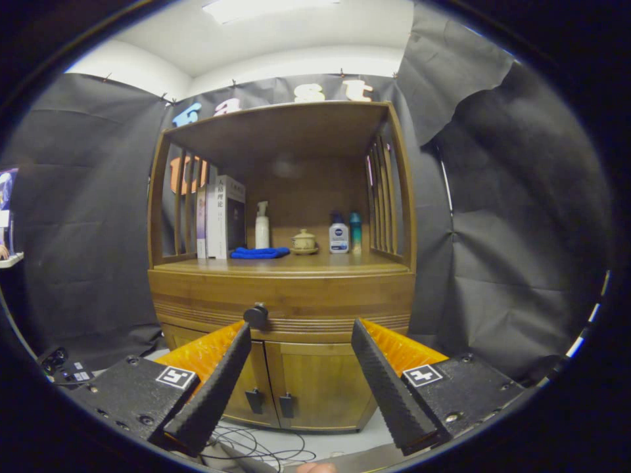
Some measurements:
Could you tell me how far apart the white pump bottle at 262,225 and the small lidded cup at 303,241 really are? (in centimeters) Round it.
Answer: 15 cm
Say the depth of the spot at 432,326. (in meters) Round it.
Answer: 0.83 m
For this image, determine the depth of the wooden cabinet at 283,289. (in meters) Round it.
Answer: 0.34 m
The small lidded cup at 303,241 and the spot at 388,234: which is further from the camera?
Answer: the small lidded cup at 303,241
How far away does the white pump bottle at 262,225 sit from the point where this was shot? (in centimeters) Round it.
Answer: 66 cm
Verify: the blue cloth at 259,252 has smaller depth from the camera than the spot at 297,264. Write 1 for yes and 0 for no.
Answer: 0
